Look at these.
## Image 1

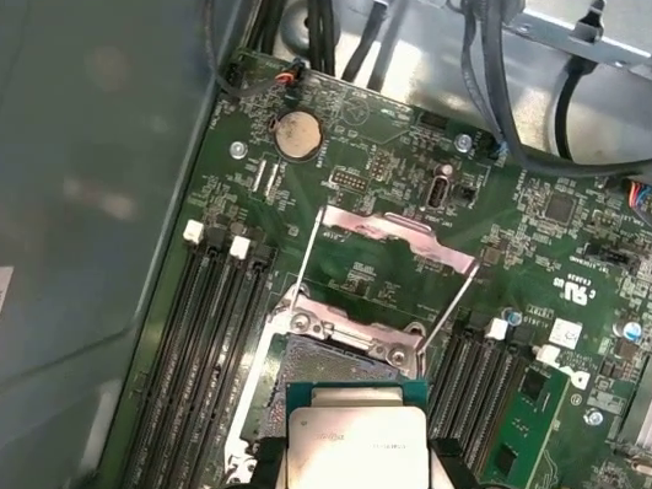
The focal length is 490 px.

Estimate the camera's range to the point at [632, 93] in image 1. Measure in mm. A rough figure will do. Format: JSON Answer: {"answer_mm": 233}
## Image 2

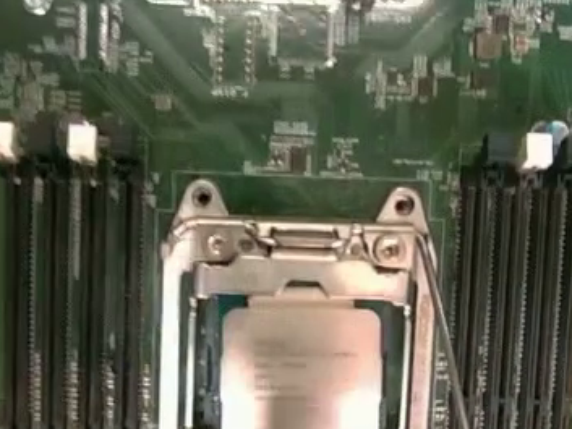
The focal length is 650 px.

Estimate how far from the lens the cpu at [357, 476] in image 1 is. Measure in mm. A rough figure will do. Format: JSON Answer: {"answer_mm": 145}
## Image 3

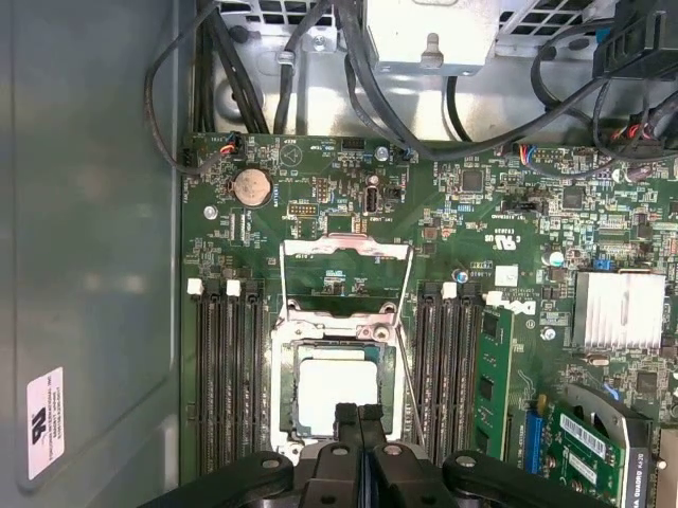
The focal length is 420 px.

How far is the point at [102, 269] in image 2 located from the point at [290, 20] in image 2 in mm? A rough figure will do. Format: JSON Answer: {"answer_mm": 85}
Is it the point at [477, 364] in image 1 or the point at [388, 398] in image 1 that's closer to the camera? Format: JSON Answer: {"answer": "point at [388, 398] in image 1"}
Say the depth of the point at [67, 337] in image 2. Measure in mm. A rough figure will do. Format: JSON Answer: {"answer_mm": 172}
